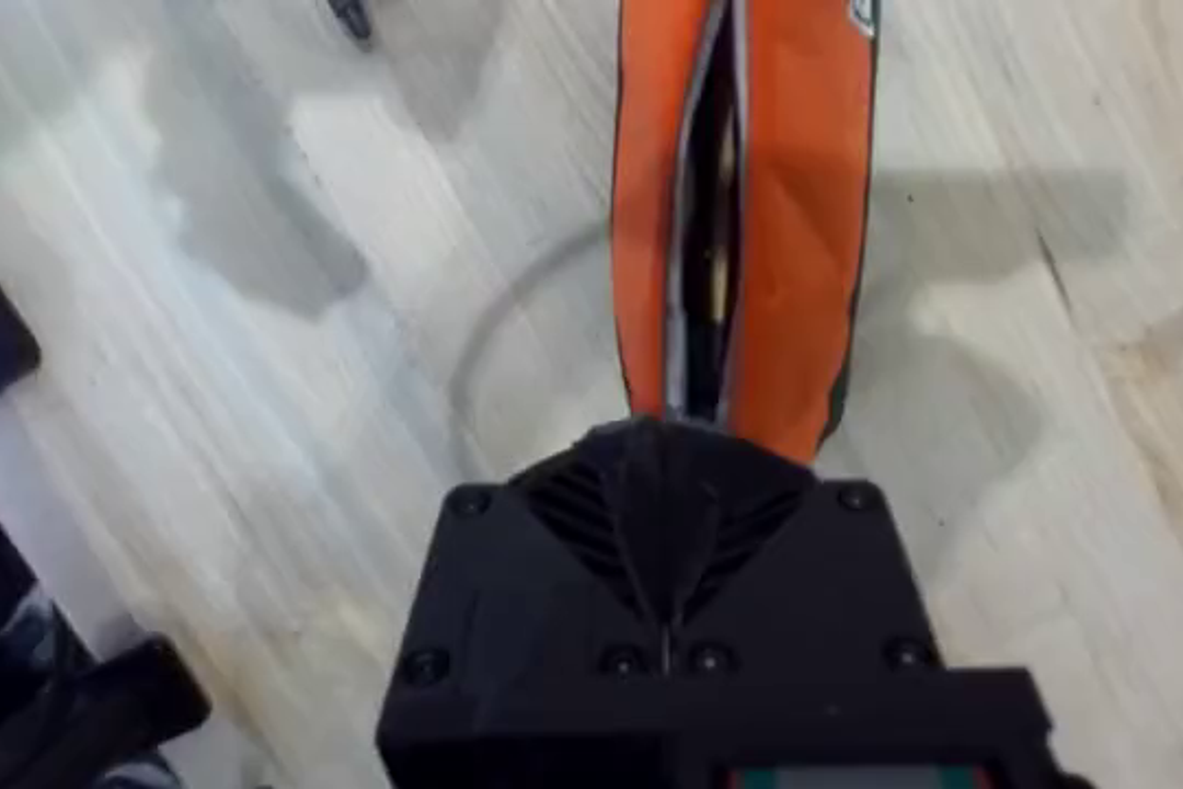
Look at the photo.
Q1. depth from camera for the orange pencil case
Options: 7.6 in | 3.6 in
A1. 7.6 in

